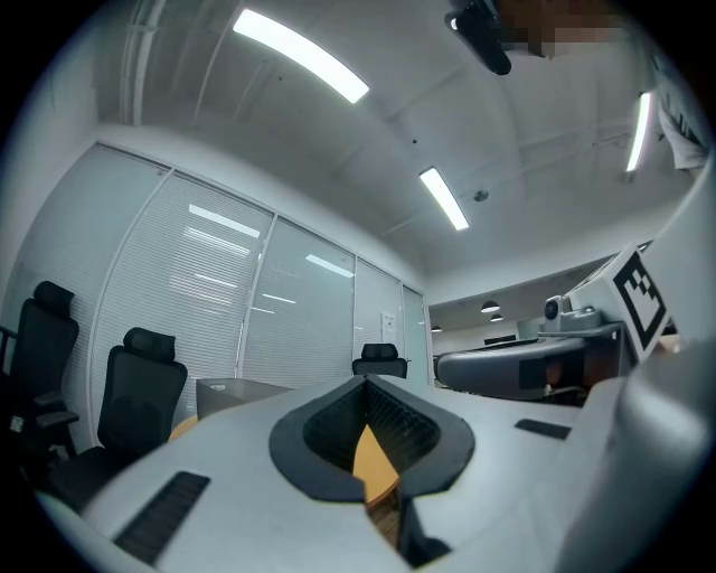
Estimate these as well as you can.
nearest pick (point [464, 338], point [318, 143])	point [318, 143]
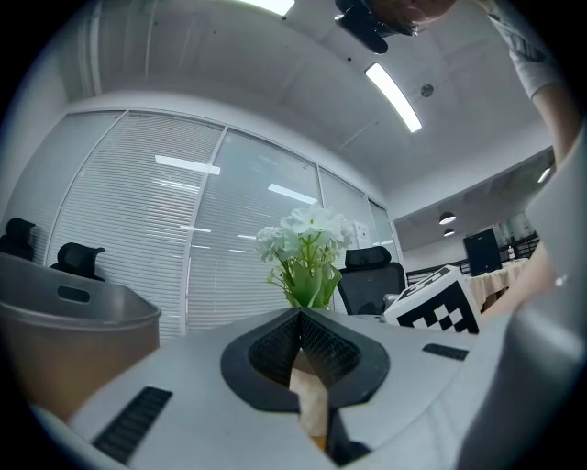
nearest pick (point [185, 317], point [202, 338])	point [202, 338]
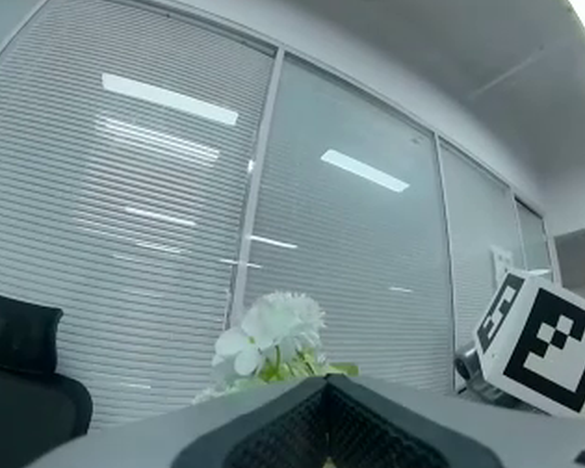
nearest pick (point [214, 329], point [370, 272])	point [214, 329]
